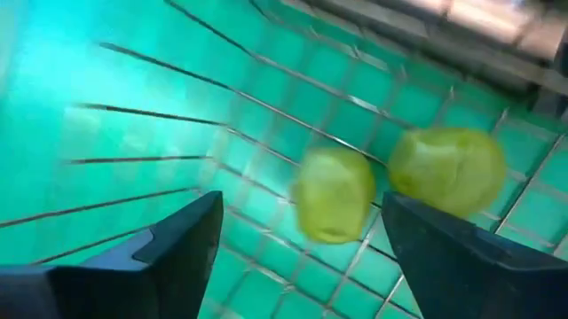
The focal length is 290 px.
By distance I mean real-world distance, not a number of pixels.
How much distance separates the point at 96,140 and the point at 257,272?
17.2cm

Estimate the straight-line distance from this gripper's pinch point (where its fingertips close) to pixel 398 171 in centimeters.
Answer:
6.6

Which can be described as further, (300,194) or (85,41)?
(85,41)

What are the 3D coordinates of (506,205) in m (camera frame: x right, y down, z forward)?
(0.129, 0.026, 0.164)

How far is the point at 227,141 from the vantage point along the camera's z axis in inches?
8.19

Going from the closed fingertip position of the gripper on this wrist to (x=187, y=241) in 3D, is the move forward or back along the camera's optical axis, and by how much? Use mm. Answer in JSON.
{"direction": "back", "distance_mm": 35}

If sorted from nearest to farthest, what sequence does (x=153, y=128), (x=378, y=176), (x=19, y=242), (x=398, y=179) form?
(x=398, y=179) → (x=378, y=176) → (x=153, y=128) → (x=19, y=242)

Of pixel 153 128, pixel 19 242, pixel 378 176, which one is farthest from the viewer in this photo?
pixel 19 242

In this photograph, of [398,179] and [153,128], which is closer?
[398,179]

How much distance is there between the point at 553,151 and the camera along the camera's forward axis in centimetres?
15.6

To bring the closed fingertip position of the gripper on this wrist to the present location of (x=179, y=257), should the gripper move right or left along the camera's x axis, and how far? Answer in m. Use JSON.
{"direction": "left", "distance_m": 0.036}

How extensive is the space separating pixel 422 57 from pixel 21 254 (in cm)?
37.8

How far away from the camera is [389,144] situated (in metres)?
0.18

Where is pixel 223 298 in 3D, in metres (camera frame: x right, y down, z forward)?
(-0.045, 0.105, 0.218)

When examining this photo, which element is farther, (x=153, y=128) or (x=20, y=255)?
(x=20, y=255)

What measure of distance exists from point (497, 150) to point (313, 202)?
9.3 cm

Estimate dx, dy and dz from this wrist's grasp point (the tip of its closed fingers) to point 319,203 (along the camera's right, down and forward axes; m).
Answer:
(0.009, 0.004, 0.045)

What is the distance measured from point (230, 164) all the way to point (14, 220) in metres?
0.23

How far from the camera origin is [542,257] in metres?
0.06

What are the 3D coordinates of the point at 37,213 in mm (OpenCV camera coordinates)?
(-226, 48, 263)

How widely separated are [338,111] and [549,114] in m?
0.11

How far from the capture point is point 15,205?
27.0cm

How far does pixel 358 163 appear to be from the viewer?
0.515 ft

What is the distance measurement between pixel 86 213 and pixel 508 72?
318mm

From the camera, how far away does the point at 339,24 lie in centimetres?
18.1

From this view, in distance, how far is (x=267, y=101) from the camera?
0.20 meters

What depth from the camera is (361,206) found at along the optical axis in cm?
15.2
